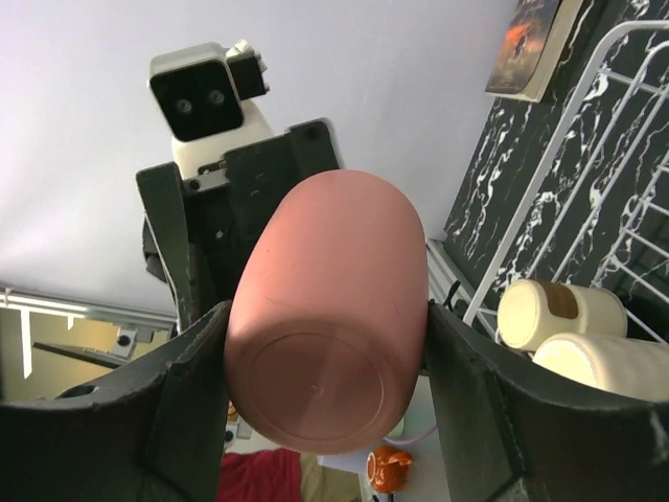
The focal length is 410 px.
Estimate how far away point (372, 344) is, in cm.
10.7
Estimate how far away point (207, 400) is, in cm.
10.1
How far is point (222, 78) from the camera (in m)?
0.22
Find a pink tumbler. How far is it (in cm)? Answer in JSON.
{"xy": [328, 314], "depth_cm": 10.5}
